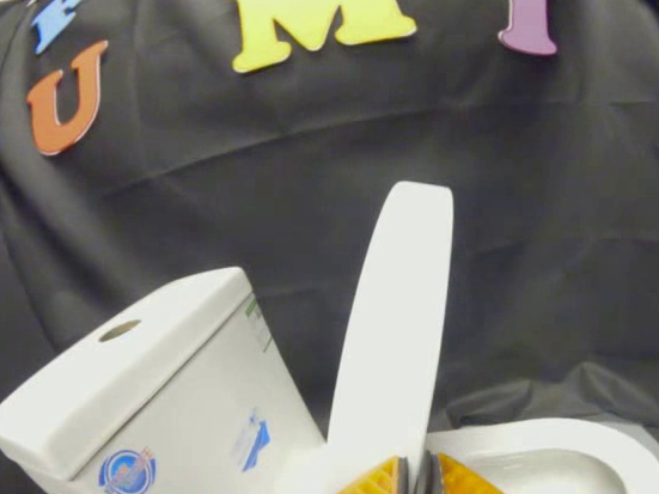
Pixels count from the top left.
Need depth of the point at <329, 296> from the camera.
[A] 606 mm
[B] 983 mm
B
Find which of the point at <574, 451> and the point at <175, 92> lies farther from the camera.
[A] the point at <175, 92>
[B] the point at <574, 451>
A
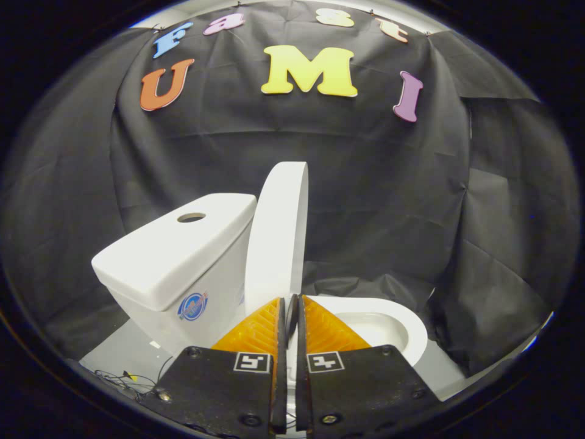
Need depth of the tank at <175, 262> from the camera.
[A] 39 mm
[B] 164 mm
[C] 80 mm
B
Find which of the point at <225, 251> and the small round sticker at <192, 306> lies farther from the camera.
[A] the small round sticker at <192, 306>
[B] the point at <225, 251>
B
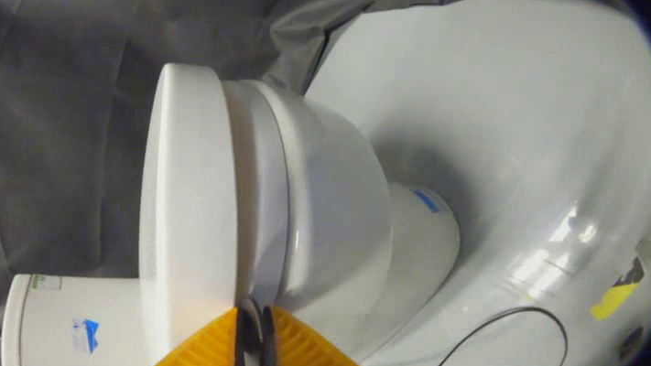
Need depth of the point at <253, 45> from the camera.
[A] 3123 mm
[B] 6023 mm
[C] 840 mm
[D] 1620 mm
C
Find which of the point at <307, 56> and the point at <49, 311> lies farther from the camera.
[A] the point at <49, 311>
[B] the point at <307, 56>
B
